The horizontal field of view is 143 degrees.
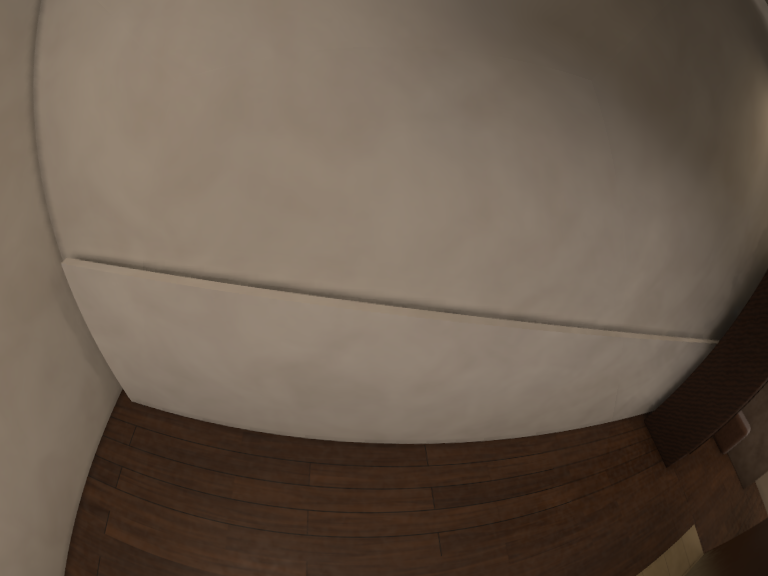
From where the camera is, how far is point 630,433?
1.812 m

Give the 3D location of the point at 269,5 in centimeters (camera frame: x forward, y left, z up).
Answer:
(46.2, 26.6, 65.6)

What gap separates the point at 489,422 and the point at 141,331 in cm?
172.0

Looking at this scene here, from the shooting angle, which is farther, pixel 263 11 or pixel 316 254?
pixel 316 254

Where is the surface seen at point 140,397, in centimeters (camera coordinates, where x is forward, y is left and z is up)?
(122.9, 132.7, -59.7)

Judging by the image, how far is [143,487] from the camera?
937 millimetres

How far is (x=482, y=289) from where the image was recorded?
3.345 ft

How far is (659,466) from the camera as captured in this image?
5.022 ft

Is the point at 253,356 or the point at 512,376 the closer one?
the point at 253,356

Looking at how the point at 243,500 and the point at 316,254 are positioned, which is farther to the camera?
the point at 243,500

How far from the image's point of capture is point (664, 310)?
121.9cm

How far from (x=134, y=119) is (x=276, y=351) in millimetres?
894

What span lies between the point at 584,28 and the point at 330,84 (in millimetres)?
719

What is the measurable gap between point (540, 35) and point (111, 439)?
2.420 meters

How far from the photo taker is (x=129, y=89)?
0.509 metres

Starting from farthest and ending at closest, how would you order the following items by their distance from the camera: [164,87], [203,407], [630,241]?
1. [203,407]
2. [630,241]
3. [164,87]

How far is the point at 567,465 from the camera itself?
1.554m

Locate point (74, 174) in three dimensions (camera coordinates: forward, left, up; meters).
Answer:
(0.604, 1.045, 0.383)

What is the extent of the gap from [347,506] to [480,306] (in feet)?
3.675

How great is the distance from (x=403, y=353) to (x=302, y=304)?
0.400 metres

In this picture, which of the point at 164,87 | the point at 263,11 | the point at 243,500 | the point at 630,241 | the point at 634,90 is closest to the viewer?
the point at 263,11

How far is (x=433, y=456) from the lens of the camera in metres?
1.523

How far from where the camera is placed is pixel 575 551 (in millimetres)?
1054
